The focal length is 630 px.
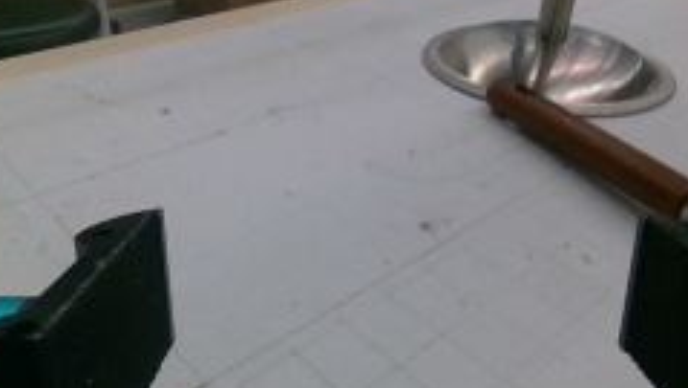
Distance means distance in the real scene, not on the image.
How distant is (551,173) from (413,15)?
0.769 feet

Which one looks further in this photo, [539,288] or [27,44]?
[27,44]

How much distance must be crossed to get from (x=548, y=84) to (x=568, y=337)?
0.636ft

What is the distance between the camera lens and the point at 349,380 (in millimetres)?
175

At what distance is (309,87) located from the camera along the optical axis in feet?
1.151

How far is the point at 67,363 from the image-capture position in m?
0.069

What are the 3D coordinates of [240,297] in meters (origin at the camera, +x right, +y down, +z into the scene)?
(-0.034, 0.034, 0.202)

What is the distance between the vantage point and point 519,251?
229 millimetres

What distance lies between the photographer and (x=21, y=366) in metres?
0.064

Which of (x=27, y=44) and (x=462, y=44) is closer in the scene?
(x=462, y=44)

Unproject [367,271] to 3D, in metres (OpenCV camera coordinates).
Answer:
(0.008, 0.027, 0.216)

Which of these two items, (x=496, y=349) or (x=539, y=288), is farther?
(x=539, y=288)

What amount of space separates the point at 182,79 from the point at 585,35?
25.7cm

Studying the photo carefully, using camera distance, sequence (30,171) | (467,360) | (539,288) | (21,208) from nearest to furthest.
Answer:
(467,360) < (539,288) < (21,208) < (30,171)

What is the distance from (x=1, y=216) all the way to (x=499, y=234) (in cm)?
18.9

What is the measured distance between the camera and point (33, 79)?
0.348m

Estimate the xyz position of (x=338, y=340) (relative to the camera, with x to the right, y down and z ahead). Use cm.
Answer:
(-0.2, 4.4, 18.8)

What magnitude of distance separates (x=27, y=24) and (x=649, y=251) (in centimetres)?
115.5

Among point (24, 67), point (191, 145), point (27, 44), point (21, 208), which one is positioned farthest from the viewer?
point (27, 44)

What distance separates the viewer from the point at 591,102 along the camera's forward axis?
33.8 centimetres

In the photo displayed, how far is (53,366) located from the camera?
6.6 cm

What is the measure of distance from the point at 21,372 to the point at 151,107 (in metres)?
0.272

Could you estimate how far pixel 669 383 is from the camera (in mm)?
90
